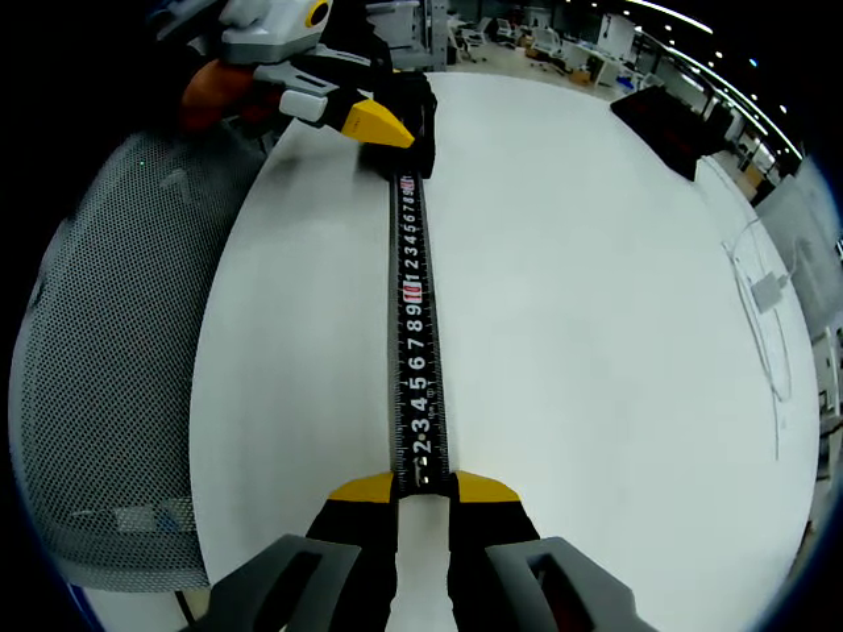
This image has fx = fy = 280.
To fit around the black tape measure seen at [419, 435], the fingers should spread 2.3 centimeters.
